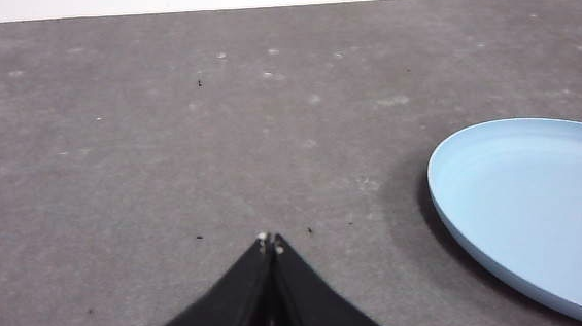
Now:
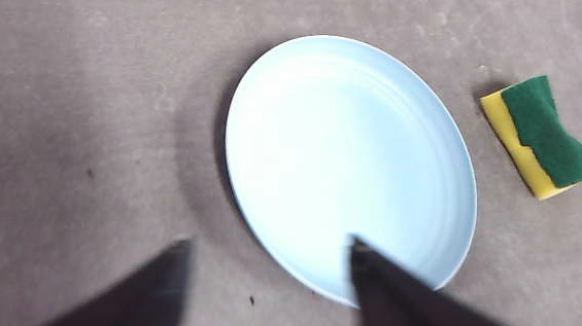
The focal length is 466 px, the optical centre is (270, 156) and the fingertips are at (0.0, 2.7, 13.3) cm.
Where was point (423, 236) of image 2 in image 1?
out of view
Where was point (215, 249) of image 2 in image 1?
[443, 291]
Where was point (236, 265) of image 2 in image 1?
[472, 308]
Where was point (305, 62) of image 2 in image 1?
[498, 145]
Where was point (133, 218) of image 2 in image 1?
[352, 262]
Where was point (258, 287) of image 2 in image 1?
out of view
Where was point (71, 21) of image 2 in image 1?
[290, 146]
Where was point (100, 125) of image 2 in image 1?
[316, 201]
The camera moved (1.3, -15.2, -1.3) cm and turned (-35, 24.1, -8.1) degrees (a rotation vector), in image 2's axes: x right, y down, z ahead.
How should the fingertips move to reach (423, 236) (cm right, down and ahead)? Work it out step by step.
Same point in image 1: out of view, so can't triangulate
Depth ≈ 35.1 cm
Right of the camera = (x − centre x) × depth / focal length = (423 − 270) × 35.1 / 466 = 11.5 cm
Down from the camera = (y − centre y) × depth / focal length = (236 − 156) × 35.1 / 466 = 6.0 cm
From the fingertips = (right, down, depth) − fingertips = (11.5, 6.0, 35.1) − (0.0, 2.7, 13.3) = (11.5, 3.3, 21.8) cm
Is that point where the fingertips would close? no
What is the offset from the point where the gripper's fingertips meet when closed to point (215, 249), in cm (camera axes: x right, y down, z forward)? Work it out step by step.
Same point in image 1: (443, 291)
Lens distortion: small
Without the rotation = (443, 291) rotated by (35, -24.1, 8.1) degrees = (236, 2)
Parallax in y = 2 − 249 = -247 px
Pixels from centre = 2 − 156 = -154 px
Depth = (focal length × move down − pixels from centre × move ahead) / parallax = (466 × (-15.2) − (-154) × (-1.3)) / (-247) = (-7083.2 − 200.2) / (-247) = -7283.4 / (-247) = 29.5 cm
Right of the camera = (x − centre x) × depth / focal length = (215 − 270) × 29.5 / 466 = -3.5 cm
Down from the camera = (y − centre y) × depth / focal length = (249 − 156) × 29.5 / 466 = 5.9 cm
From the fingertips = (right, down, depth) − fingertips = (-3.5, 5.9, 29.5) − (0.0, 2.7, 13.3) = (-3.5, 3.2, 16.2) cm
Is that point where the fingertips would close? no
